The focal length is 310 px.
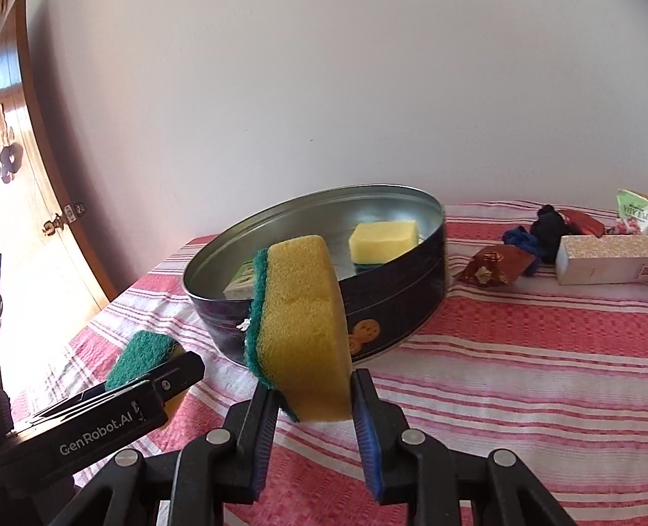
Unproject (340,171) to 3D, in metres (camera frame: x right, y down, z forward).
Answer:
(0.028, -0.149, 0.484)

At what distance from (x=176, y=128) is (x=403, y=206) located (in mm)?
493

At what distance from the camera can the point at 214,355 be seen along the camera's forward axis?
265 mm

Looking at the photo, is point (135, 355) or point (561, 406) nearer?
point (561, 406)

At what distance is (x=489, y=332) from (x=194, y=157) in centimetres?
60.3

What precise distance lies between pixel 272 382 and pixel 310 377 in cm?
1.3

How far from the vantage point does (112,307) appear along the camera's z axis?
466 millimetres

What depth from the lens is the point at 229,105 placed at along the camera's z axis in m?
0.48

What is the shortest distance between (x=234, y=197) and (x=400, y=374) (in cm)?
50.2

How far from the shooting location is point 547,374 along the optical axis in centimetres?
15.3

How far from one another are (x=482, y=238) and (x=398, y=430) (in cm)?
31.6

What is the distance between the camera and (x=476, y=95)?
341 millimetres

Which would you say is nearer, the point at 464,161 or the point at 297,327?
the point at 297,327

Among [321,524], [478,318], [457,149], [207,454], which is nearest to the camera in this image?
[207,454]

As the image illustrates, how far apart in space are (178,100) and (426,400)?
64.8cm

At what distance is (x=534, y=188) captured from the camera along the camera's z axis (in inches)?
14.49

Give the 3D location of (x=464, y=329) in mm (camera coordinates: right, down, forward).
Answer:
(107, 48, 213)

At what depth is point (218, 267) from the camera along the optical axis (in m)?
0.36

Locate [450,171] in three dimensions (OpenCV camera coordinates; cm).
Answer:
(18.5, -13.8, 41.4)

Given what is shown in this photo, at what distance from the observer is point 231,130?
514 mm

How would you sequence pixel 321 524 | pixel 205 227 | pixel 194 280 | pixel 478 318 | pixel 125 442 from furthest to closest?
pixel 205 227 > pixel 194 280 > pixel 478 318 > pixel 321 524 > pixel 125 442

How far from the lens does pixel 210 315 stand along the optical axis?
0.733 feet

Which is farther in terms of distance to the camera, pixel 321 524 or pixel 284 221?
pixel 284 221
